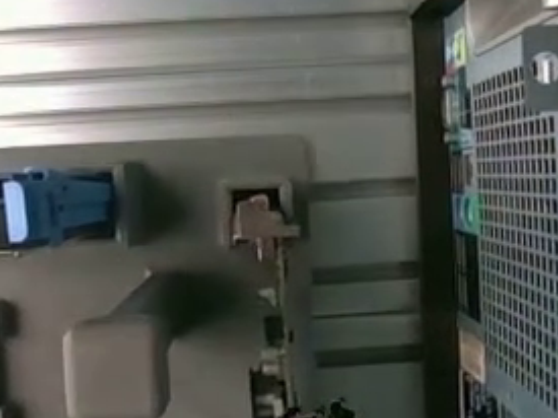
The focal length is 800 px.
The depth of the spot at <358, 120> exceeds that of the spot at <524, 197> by 11.0 centimetres.
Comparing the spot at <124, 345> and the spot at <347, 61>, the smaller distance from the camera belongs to the spot at <124, 345>.
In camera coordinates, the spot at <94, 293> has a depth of 37.1 centimetres.
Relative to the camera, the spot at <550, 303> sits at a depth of 24.7 centimetres.
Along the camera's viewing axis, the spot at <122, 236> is 33.1 centimetres out.
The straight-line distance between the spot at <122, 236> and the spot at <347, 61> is 13.3 centimetres.
